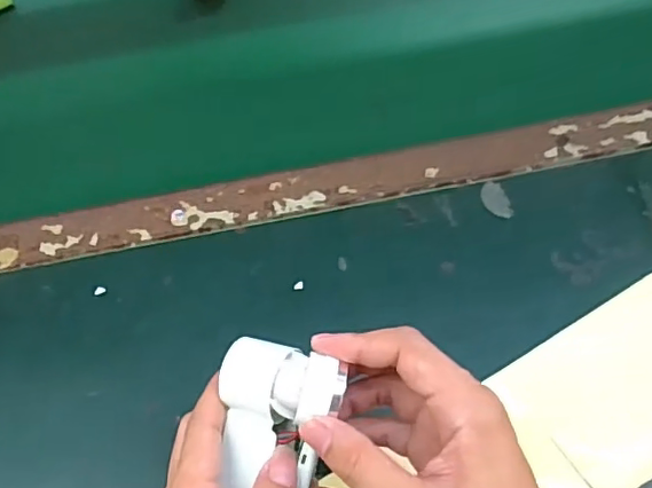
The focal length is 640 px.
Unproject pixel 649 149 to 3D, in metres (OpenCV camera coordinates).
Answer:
(0.252, -0.071, 0.562)

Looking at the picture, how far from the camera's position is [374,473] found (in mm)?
277

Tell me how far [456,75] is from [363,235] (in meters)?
0.236

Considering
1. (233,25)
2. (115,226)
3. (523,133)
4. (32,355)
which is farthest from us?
(233,25)

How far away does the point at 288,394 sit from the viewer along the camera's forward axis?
12.12 inches

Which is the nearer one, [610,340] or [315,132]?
[610,340]

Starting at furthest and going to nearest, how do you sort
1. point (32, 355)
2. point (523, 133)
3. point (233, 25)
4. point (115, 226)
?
point (233, 25) > point (523, 133) > point (115, 226) > point (32, 355)

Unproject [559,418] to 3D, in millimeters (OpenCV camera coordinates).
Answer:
(157, 121, 452)

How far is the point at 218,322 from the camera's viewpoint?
0.463 meters

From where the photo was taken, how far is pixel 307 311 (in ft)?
1.545

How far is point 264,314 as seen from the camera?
0.467 m

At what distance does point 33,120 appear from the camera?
585 mm

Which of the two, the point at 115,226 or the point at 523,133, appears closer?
the point at 115,226

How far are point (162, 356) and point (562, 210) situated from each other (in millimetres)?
323

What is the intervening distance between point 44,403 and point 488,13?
537mm

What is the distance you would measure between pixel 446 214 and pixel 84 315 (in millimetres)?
287

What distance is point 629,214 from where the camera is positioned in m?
0.532

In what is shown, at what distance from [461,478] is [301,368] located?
0.285 feet

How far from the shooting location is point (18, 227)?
1.605 feet

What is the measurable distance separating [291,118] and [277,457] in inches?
14.97

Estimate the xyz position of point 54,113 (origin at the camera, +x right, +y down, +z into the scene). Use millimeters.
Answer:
(-253, -120, 587)

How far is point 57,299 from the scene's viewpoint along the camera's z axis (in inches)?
18.28

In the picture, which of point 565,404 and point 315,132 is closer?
point 565,404
